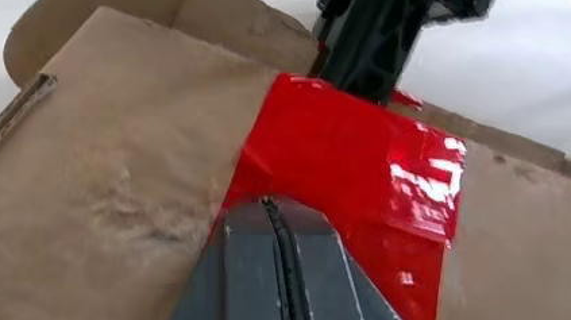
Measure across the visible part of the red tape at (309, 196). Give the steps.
True span ≈ 4.3 cm
Endpoints: (236, 166), (442, 251)
Span in the image = √((442 − 236)² + (251 − 166)²) = 223 px
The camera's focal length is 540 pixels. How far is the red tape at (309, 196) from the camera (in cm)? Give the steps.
Depth = focal length × true span ÷ span in the image = 540 × 4.3 ÷ 223 = 10.4 cm
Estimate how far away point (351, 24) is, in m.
0.150
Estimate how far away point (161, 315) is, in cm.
9.1
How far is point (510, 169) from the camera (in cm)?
11.9
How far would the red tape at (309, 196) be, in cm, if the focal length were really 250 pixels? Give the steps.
Depth = focal length × true span ÷ span in the image = 250 × 4.3 ÷ 223 = 4.8 cm
